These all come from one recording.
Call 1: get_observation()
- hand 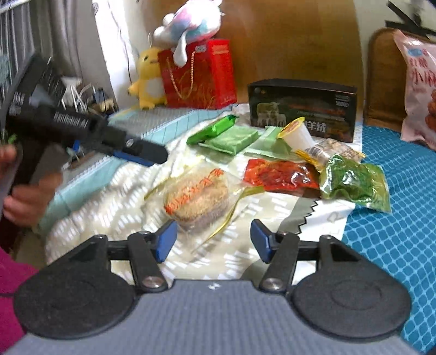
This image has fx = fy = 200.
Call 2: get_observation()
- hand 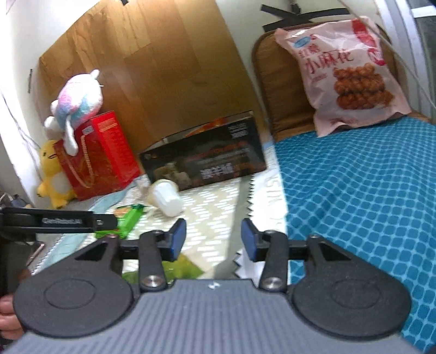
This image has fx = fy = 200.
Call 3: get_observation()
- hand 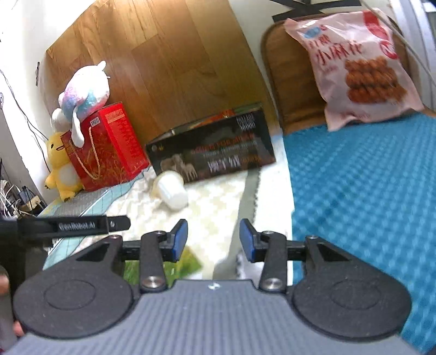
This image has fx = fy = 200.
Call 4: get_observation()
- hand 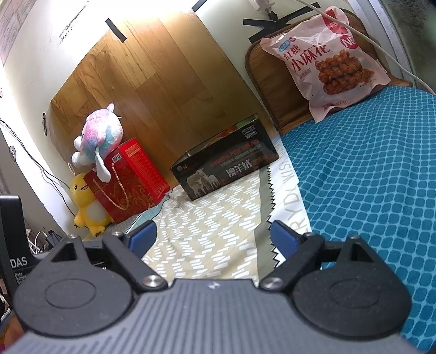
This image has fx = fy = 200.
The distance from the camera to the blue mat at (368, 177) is 18 centimeters.
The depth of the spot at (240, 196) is 33 centimeters.
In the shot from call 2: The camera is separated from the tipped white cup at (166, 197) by 27 centimeters.
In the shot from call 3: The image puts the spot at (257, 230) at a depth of 18 centimeters.
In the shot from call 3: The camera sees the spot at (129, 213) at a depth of 31 centimeters.
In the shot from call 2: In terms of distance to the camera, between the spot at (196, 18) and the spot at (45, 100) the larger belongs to the spot at (45, 100).
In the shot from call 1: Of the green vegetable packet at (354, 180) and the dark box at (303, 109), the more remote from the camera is the dark box.
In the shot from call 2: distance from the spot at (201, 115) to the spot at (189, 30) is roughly 21 centimeters
